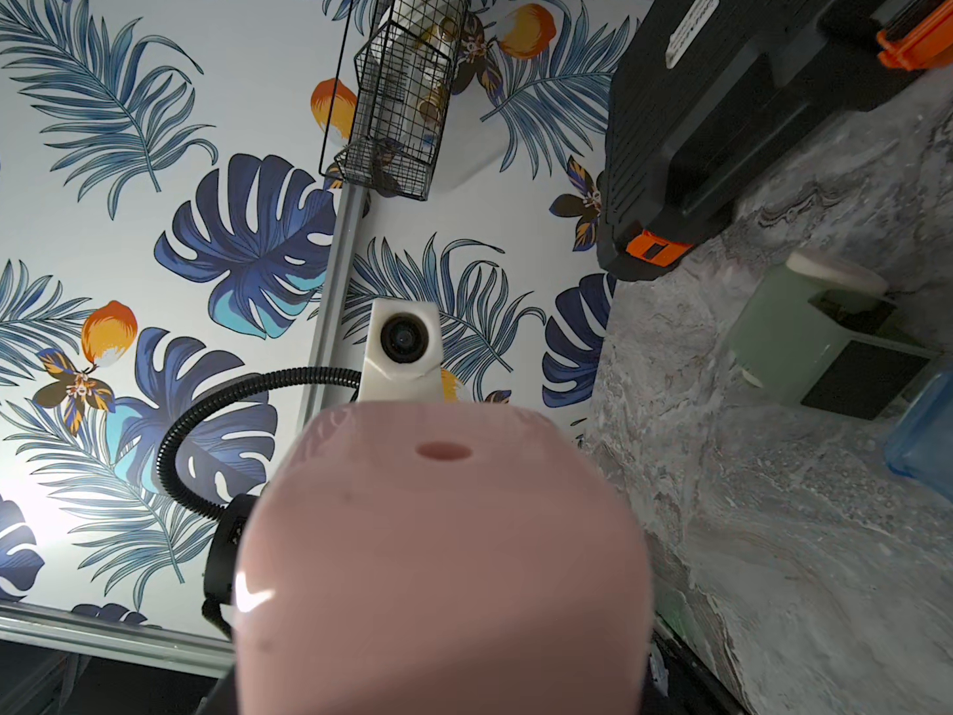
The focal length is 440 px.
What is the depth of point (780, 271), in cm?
27.3
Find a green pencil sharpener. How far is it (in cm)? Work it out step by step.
Position in the image: (822, 349)
Endpoints: (773, 395), (883, 280)
Size in the image = √((883 - 773)² + (395 - 280)²) = 159 px
True size ≈ 8.7 cm
Distance from the camera = focal length × true size / size in the image = 440 × 8.7 / 159 = 24.1 cm
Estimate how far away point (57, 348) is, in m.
0.661
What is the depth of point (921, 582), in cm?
21.5
